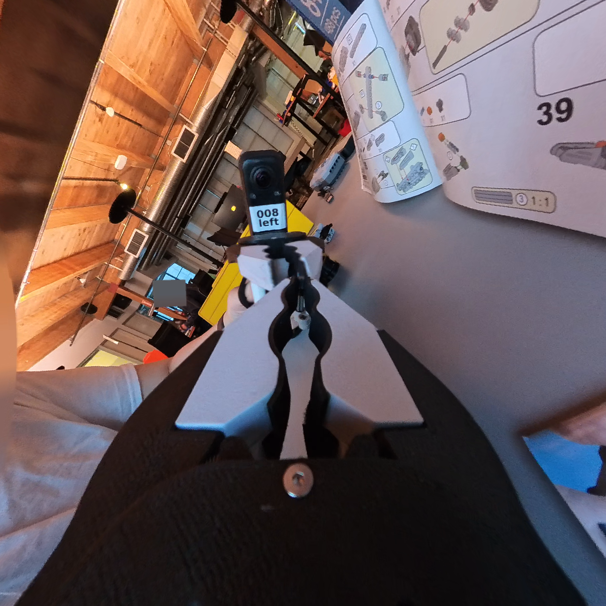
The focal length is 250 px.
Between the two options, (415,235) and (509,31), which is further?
(415,235)

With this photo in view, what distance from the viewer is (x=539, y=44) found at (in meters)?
0.08

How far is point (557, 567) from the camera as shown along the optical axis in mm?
43

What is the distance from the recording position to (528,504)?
0.08 metres

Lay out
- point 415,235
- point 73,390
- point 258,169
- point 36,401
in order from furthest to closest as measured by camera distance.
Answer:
point 73,390
point 36,401
point 258,169
point 415,235

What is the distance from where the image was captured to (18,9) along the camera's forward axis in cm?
185.9

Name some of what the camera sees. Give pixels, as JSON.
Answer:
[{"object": "small white collar", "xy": [303, 319]}]

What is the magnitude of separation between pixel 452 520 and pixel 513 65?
14.3 cm

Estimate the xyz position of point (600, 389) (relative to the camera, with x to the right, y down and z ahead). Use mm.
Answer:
(91, 27, 78)

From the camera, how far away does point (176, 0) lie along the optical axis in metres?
3.63

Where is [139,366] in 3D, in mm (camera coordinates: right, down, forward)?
(-280, 109, 436)

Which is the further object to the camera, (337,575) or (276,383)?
(276,383)

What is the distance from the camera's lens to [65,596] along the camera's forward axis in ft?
0.12

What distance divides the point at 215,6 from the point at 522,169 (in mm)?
7286

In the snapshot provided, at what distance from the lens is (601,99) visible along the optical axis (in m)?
0.07

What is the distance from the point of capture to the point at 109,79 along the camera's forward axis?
3.75 m

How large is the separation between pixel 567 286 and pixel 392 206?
184 millimetres

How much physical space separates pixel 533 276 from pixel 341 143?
1.850 feet
